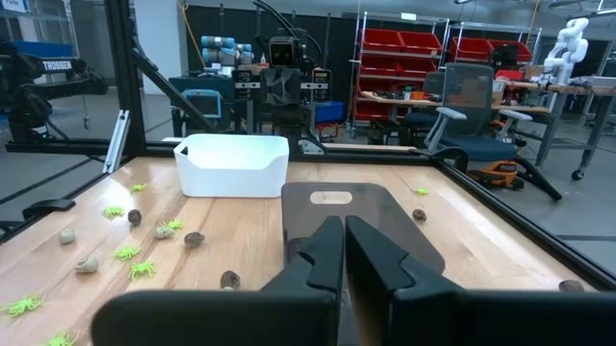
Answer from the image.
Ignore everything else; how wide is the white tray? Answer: Approximately 0.156 m
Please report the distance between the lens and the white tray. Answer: Approximately 0.531 m
